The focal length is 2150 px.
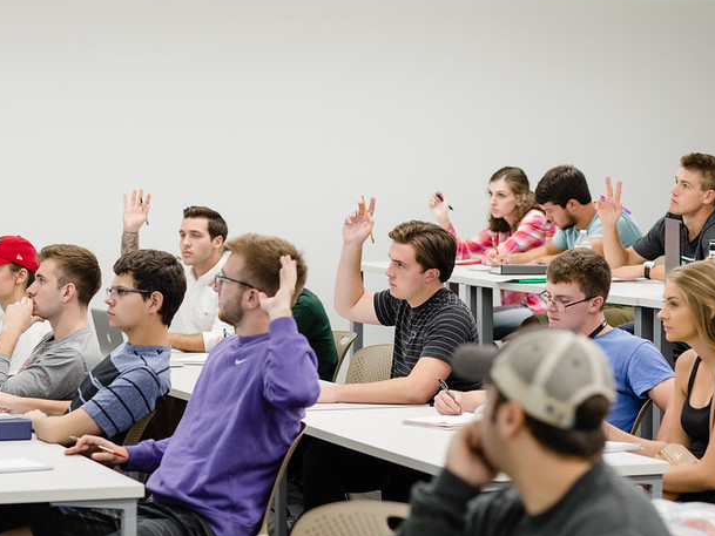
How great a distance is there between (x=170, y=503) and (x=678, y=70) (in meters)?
11.4

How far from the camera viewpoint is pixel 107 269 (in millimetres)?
13787

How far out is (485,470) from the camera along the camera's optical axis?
255 centimetres

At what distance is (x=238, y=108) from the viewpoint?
557 inches

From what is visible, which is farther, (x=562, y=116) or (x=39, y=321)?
(x=562, y=116)

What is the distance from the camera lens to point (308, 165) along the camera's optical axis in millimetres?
14387

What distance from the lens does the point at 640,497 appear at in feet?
8.21

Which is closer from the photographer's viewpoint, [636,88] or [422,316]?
[422,316]

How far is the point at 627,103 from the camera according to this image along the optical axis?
619 inches

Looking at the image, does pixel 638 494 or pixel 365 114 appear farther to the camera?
pixel 365 114

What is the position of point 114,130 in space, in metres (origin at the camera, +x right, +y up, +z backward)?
(-1.54, 0.87, -13.68)

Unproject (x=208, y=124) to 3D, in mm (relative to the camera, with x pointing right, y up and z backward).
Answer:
(-972, 934, -14030)

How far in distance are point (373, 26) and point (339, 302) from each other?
21.3 ft

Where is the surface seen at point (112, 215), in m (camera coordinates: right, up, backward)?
(-1.56, 0.34, -13.69)

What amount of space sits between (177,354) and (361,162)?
19.3ft

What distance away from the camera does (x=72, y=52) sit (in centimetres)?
1352

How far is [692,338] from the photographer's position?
5.59 meters

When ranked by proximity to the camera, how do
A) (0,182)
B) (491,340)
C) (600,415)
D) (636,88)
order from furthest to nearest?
1. (636,88)
2. (0,182)
3. (491,340)
4. (600,415)

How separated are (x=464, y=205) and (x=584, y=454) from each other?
12651 millimetres

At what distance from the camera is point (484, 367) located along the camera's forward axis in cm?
257

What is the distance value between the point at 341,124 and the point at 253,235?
903 centimetres

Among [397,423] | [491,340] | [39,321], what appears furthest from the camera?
[491,340]

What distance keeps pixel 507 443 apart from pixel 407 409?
393 cm
